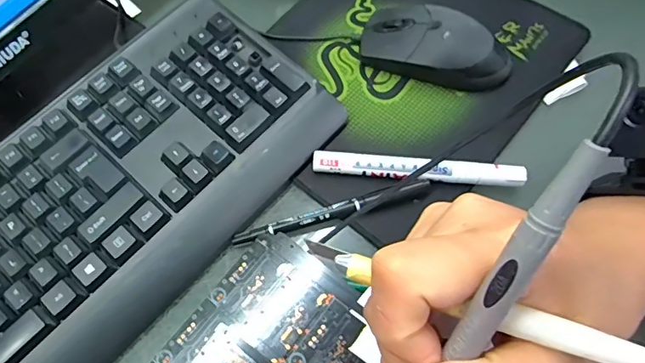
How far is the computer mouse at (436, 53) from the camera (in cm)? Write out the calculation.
Opposite edges: (365, 26), (512, 66)
True size across the view ≈ 11.8 cm
Size in the image = √((512 − 365)² + (66 − 26)²) = 152 px
Focal length ≈ 480 px
Depth = focal length × true size ÷ size in the image = 480 × 11.8 ÷ 152 = 37.3 cm
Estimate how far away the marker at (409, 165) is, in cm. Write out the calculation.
Opposite edges: (312, 161), (527, 177)
True size across the view ≈ 15.1 cm
Size in the image = √((527 − 312)² + (177 − 161)²) = 216 px
Depth = focal length × true size ÷ size in the image = 480 × 15.1 ÷ 216 = 33.6 cm
